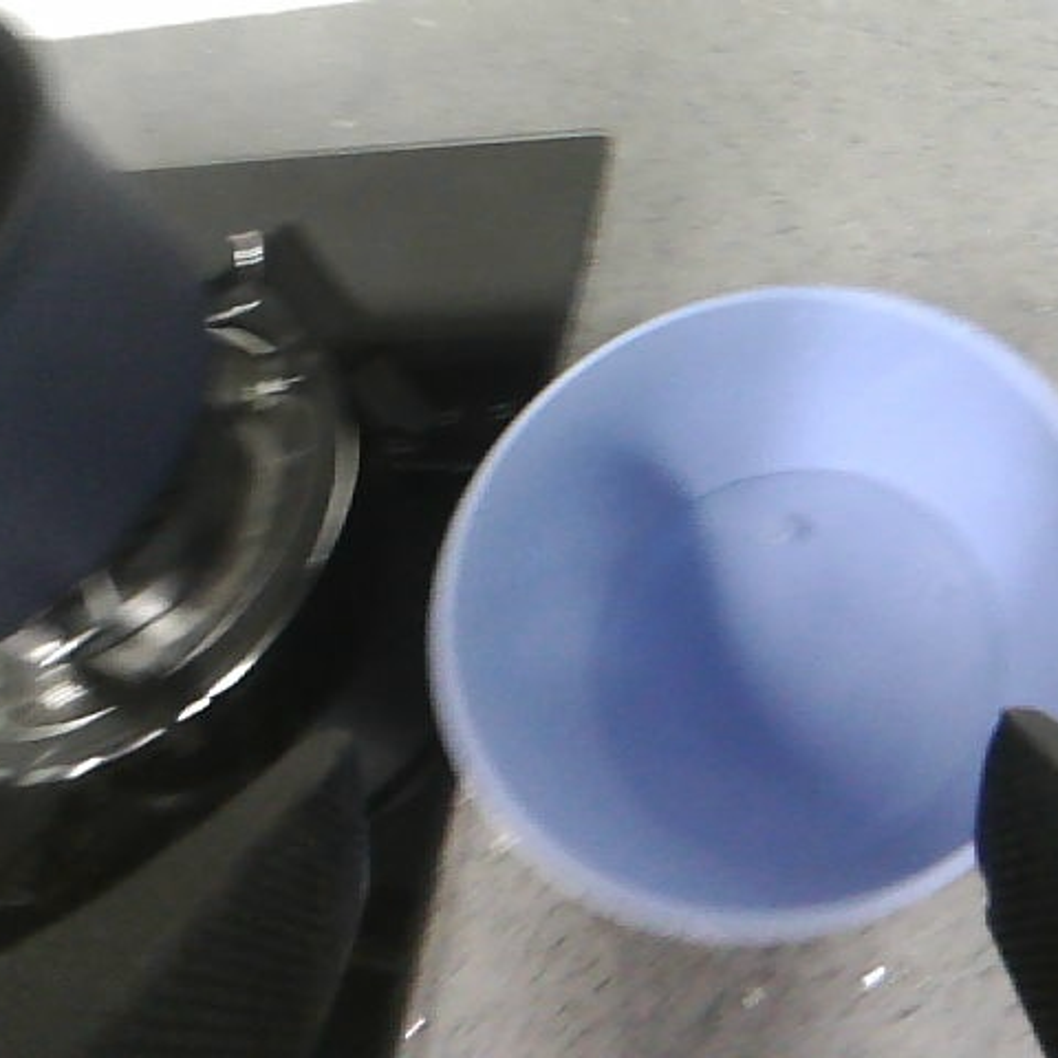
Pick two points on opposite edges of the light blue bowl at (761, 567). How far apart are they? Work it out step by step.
True size ~ 15.7 cm
Edge pixels: (546, 874), (999, 342)
Size in the image = sqrt((999 - 546)**2 + (874 - 342)**2) = 699 px
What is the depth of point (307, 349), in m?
0.37
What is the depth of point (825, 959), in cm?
26.1
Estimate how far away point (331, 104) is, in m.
0.47
